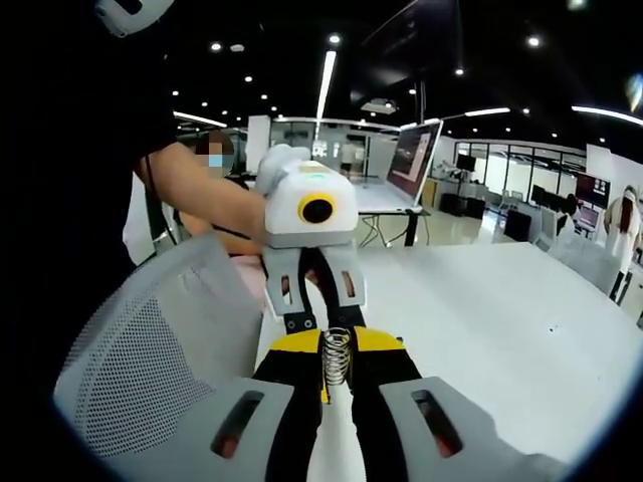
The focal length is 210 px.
Of the steel coil spring at (337,355) and the spot at pixel (319,119), the one with the larger depth is the spot at pixel (319,119).
The steel coil spring at (337,355) and the spot at pixel (488,233) sit about 4.4 m from each other.
From the camera's viewpoint, the farther of the spot at pixel (488,233) and the spot at pixel (442,176) is the spot at pixel (442,176).
The camera is separated from the spot at pixel (223,380) by 0.2 m.
Comparing how far the spot at pixel (483,227) and the spot at pixel (455,180) are from the camera, the farther is the spot at pixel (455,180).
